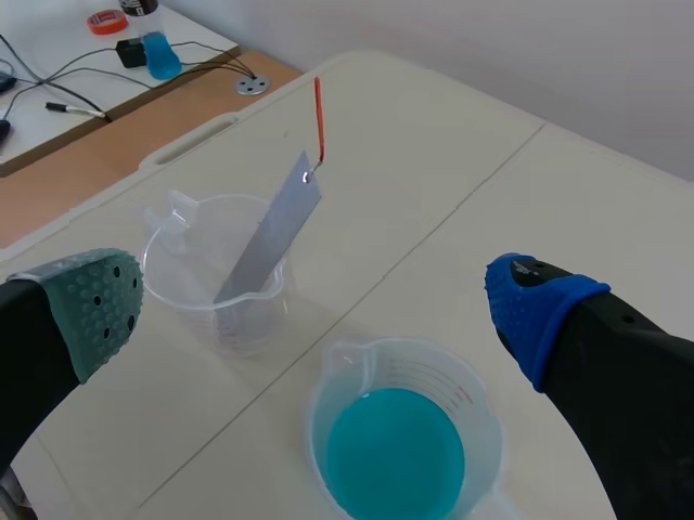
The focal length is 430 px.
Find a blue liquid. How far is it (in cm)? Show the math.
Position in the image: (163, 60)
Edges: (147, 62), (171, 50)
Size in pixels = sqrt((171 - 147)**2 + (62 - 50)**2) = 27 px
Physical size ~ 5.8 cm
Depth = focal length * physical size / size in pixels = 430 * 5.8 / 27 = 92.4 cm
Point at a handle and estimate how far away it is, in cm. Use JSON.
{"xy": [169, 152], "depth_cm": 45.6}
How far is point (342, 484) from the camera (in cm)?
24.8
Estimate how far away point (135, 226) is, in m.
0.386
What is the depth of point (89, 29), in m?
1.038
